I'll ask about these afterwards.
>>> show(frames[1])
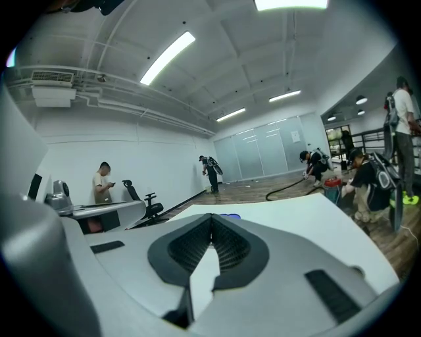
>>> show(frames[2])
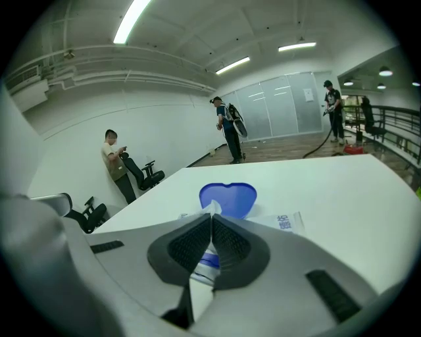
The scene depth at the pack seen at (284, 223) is 0.11m.
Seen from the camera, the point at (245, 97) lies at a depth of 3.42m.
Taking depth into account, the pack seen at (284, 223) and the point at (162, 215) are 0.27m apart.
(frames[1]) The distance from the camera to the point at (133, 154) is 2.07m.
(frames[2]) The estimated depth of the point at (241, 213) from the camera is 0.15m.
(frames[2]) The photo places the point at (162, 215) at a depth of 0.23m.
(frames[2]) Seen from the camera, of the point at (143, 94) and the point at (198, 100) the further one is the point at (198, 100).
